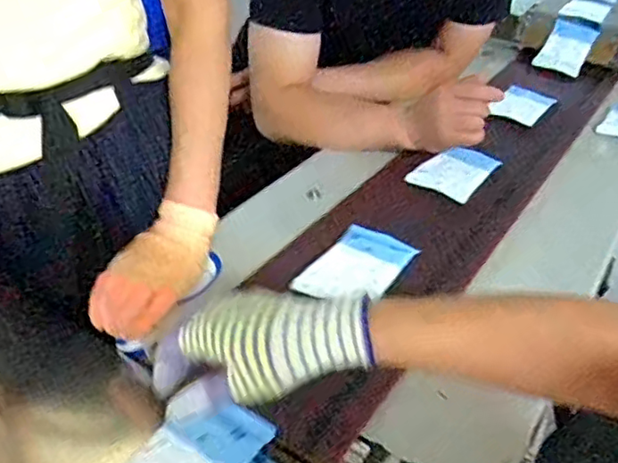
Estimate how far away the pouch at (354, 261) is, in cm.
66.3
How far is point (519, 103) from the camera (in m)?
1.02
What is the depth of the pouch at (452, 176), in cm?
84.8
